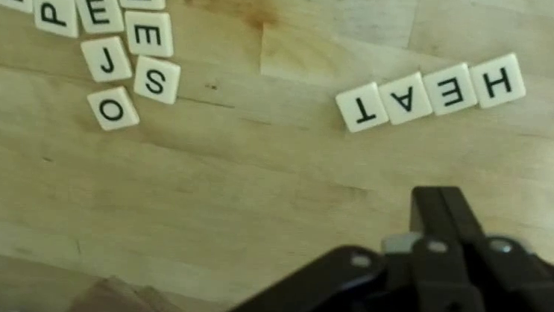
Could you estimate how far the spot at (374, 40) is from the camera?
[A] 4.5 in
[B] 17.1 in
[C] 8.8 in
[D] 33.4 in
[C]
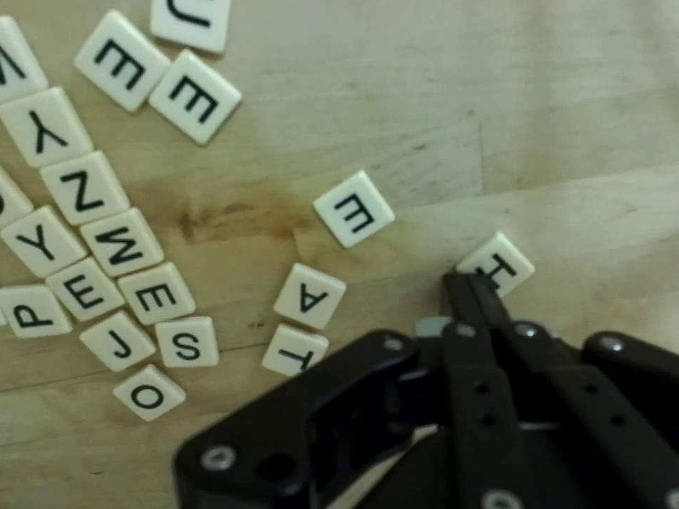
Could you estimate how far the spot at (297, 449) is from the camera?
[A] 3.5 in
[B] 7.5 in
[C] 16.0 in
[A]
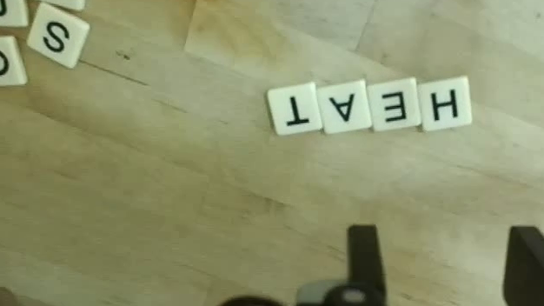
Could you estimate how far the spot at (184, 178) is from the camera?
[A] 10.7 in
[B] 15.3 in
[A]
